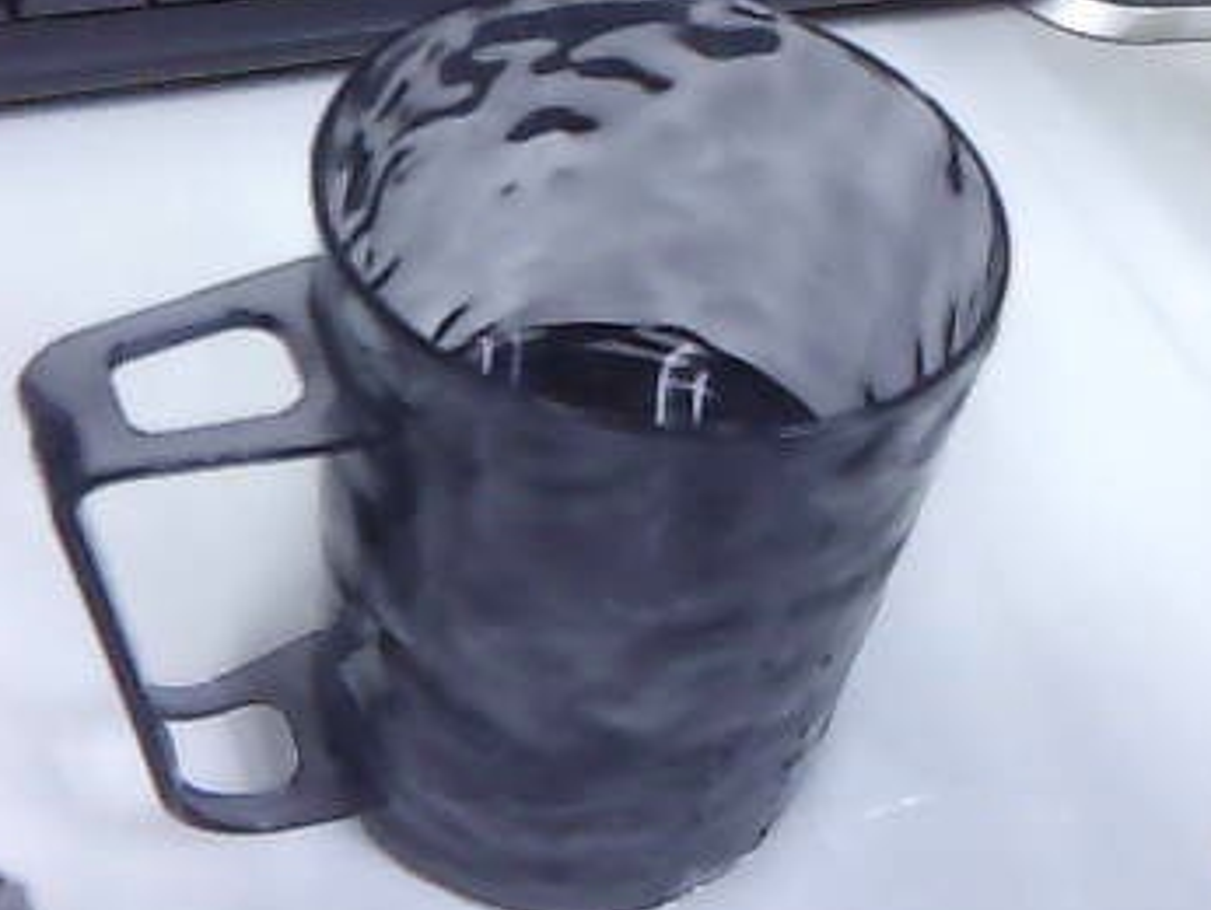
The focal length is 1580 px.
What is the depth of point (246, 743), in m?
0.217
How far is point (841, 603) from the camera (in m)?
0.178
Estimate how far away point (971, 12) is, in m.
0.399
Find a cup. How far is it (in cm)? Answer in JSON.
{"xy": [635, 474], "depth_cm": 14.8}
